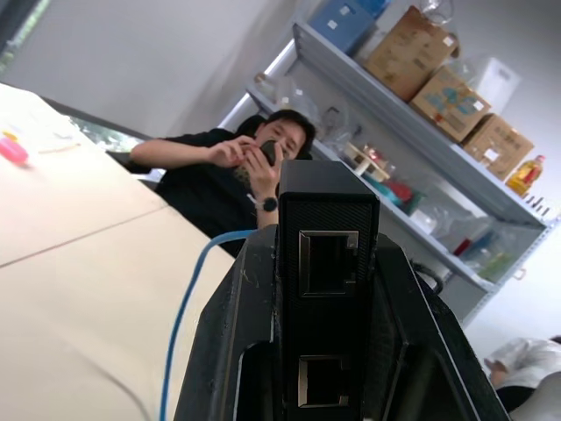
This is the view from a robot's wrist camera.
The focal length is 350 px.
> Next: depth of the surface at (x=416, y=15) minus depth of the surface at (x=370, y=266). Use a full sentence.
The camera's distance to the surface at (x=416, y=15) is greater than its distance to the surface at (x=370, y=266) by 1.418 meters.
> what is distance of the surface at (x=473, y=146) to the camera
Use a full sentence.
From the viewpoint of this photo, the surface at (x=473, y=146) is 1.563 meters away.
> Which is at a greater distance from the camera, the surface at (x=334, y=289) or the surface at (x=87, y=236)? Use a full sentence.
In this photo, of the surface at (x=334, y=289) and the surface at (x=87, y=236), the more distant one is the surface at (x=87, y=236).
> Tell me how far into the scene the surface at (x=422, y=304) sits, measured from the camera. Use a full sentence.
The range from the camera to the surface at (x=422, y=304) is 0.063 meters.
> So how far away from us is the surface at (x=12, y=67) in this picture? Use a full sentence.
The surface at (x=12, y=67) is at a depth of 0.829 meters.
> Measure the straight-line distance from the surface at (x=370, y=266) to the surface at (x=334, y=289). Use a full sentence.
distance from the surface at (x=370, y=266) to the surface at (x=334, y=289) is roughly 0.009 meters
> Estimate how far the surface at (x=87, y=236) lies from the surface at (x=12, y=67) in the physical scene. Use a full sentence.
Taking depth into account, the surface at (x=12, y=67) and the surface at (x=87, y=236) are 0.670 meters apart.
